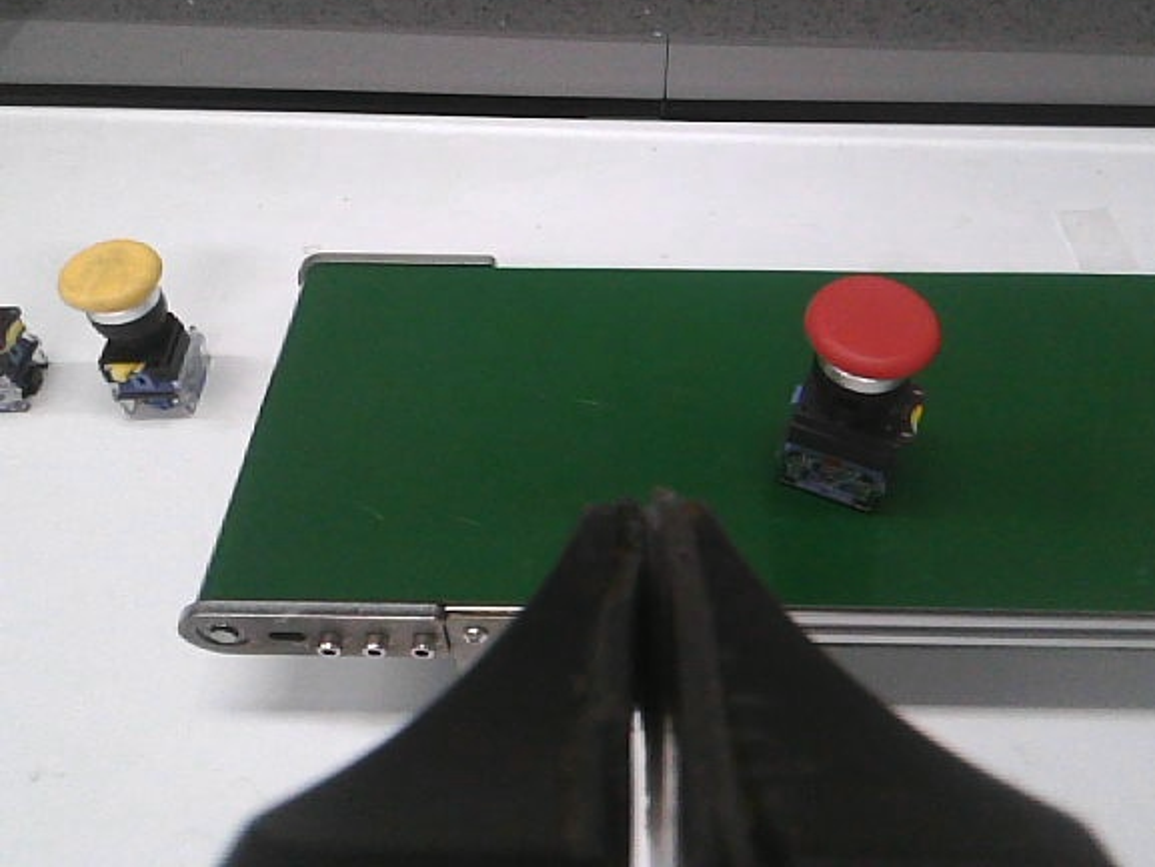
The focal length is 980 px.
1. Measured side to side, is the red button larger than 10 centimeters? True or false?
false
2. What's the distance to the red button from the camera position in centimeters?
28.9 centimeters
